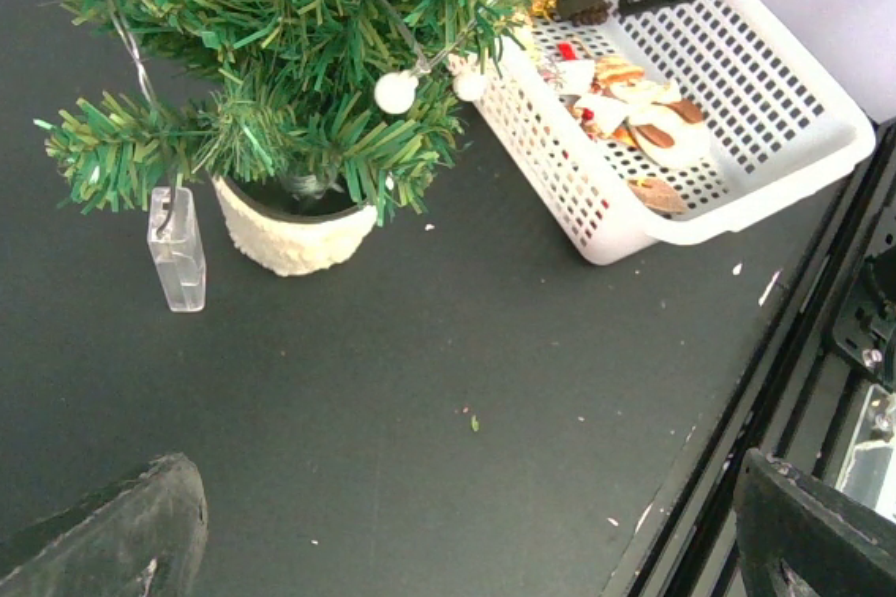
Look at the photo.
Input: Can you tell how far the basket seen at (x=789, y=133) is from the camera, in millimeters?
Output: approx. 507 mm
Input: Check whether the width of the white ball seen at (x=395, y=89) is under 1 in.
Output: yes
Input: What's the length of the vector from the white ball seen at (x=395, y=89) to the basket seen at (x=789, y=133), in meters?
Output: approx. 0.403 m
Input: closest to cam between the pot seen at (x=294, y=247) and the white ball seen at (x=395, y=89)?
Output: the white ball
